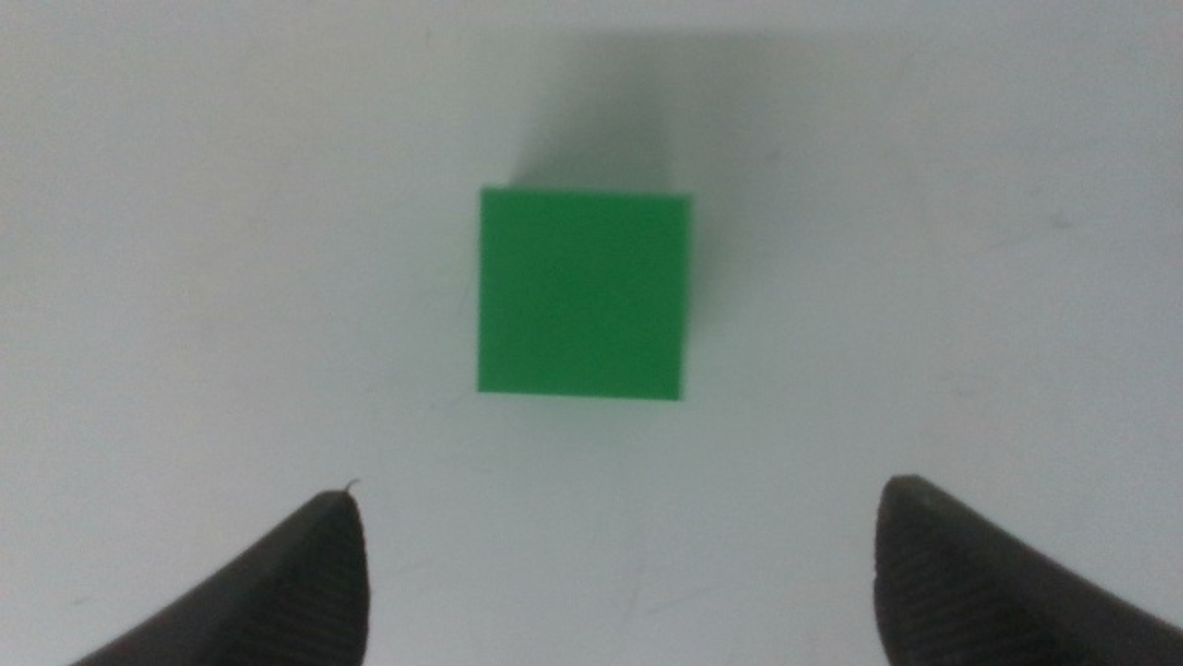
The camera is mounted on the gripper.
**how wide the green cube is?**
4.8 centimetres

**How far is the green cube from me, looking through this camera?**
19.6 centimetres

